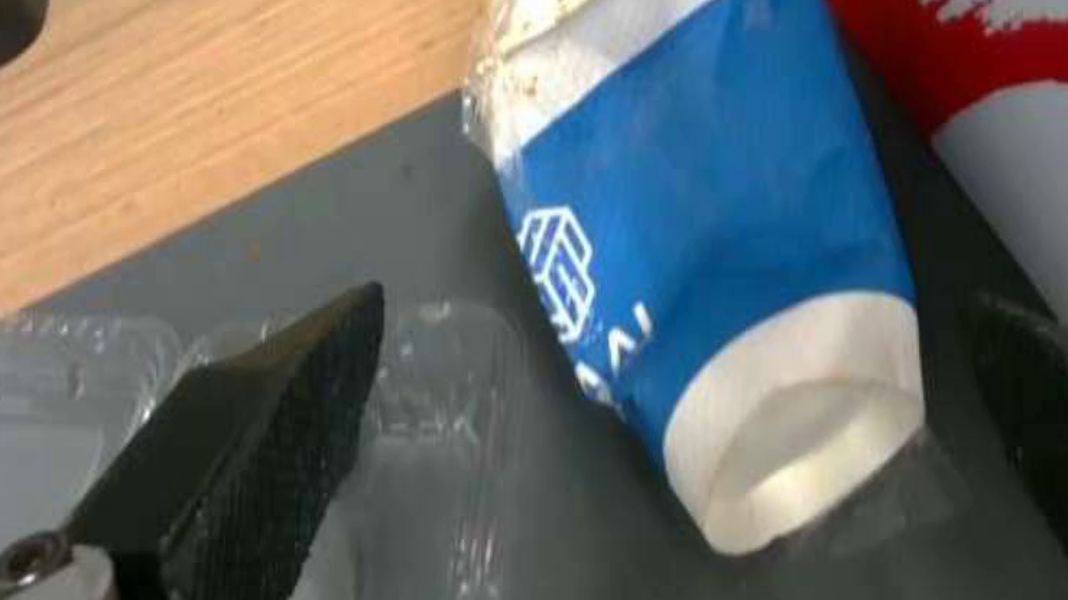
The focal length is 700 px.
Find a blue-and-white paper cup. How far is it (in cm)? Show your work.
Pixel: (701, 187)
Edges: (526, 266), (866, 120)
Size in pixels = sqrt((866 - 526)**2 + (266 - 120)**2) = 370 px
Actual size ~ 8.8 cm
Distance = focal length * actual size / size in pixels = 700 * 8.8 / 370 = 16.6 cm
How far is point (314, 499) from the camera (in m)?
0.099
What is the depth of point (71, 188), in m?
0.289
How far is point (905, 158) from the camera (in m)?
0.223
